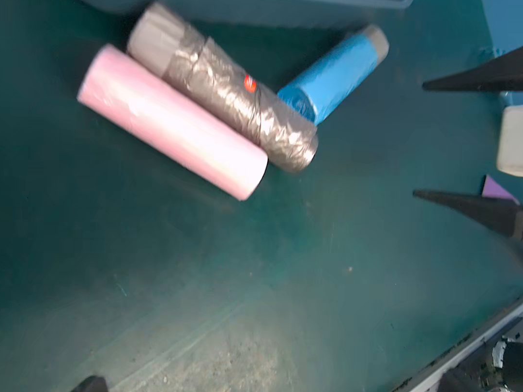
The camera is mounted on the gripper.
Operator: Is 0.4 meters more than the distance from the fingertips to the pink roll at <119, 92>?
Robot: yes
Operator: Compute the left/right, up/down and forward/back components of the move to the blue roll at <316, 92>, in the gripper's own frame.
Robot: right: 0.041 meters / up: 0.035 meters / forward: 0.226 meters
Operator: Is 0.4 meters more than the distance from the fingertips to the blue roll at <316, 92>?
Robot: yes
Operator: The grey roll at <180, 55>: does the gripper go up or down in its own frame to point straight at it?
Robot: up
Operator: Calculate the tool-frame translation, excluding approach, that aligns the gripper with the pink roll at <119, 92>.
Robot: left: 0.090 meters / up: 0.051 meters
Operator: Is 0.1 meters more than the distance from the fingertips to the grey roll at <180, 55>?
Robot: no
